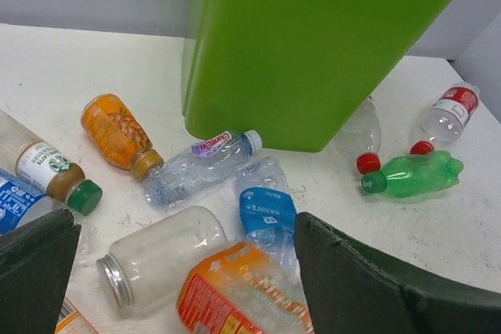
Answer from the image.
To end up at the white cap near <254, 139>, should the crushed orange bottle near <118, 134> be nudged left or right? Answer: right
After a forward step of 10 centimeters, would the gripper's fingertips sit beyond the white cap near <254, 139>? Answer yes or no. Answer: no
